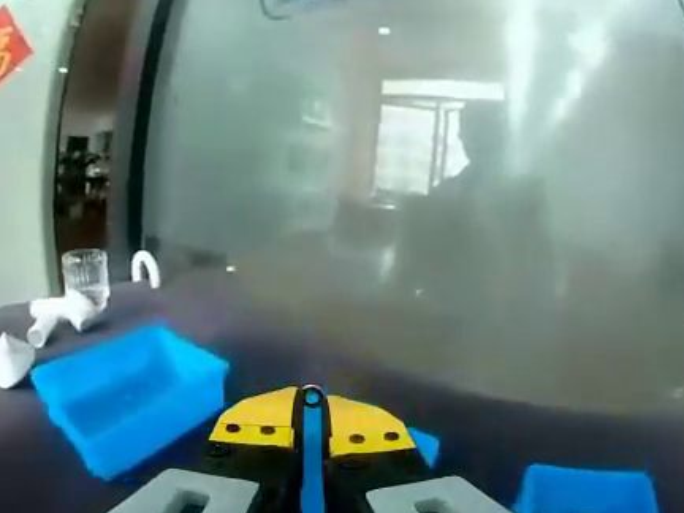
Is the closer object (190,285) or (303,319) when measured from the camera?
(303,319)

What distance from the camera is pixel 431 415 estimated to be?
32.5 centimetres

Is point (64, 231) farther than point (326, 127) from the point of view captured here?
Yes

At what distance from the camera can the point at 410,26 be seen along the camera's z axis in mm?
343

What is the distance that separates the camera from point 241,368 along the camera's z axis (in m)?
0.38

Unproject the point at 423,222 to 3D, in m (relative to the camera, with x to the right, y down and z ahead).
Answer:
(0.097, -0.039, 0.389)

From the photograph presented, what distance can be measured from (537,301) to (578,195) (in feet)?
0.42

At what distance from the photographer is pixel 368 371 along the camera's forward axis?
406 mm

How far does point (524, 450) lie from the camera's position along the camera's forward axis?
261 millimetres

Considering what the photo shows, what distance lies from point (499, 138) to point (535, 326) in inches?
8.70

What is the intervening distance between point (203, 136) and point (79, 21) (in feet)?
4.32

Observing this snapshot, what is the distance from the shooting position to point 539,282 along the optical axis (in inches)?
13.28

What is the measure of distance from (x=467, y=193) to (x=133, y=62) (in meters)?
0.71

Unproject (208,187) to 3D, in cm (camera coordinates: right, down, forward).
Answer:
(-23.2, -11.9, 54.3)

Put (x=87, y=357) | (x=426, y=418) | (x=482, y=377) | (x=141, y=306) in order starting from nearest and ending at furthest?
(x=87, y=357)
(x=426, y=418)
(x=482, y=377)
(x=141, y=306)

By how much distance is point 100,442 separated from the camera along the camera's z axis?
0.16 m

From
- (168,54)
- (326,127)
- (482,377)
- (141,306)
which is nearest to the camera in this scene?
(482,377)

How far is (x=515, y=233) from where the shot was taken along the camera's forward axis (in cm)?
34.2

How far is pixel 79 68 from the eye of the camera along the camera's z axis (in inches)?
35.46

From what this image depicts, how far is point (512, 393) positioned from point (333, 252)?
1.003 ft

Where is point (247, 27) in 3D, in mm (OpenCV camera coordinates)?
(-153, -382, 451)

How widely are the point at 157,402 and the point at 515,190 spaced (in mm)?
401

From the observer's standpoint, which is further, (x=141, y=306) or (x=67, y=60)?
(x=67, y=60)
